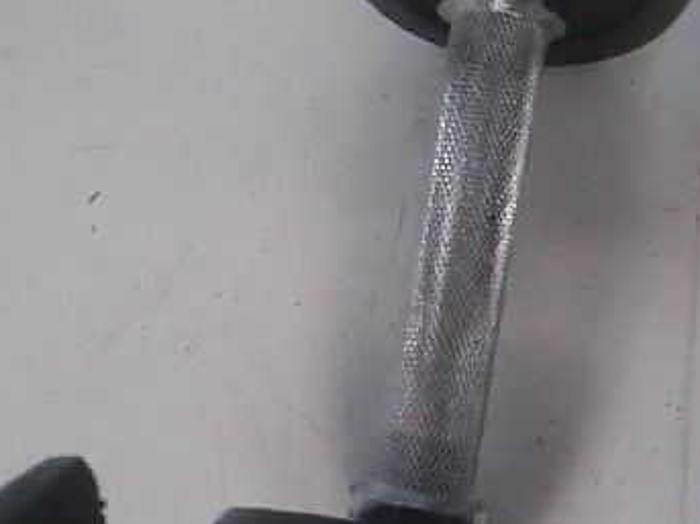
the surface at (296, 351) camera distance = 297 mm
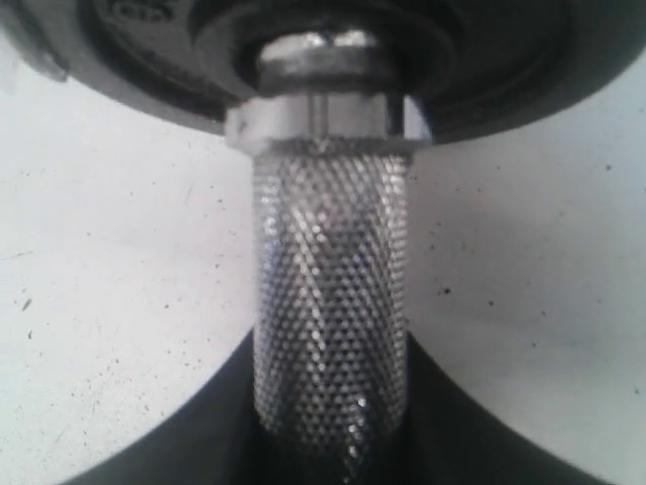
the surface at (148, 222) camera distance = 146 mm
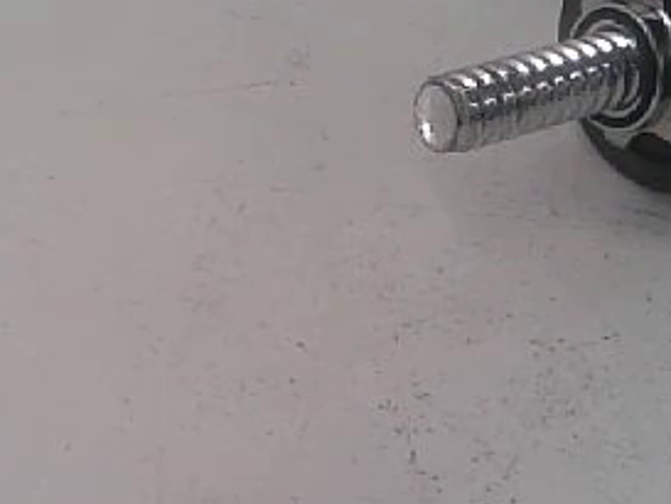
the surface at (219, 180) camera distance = 377 mm
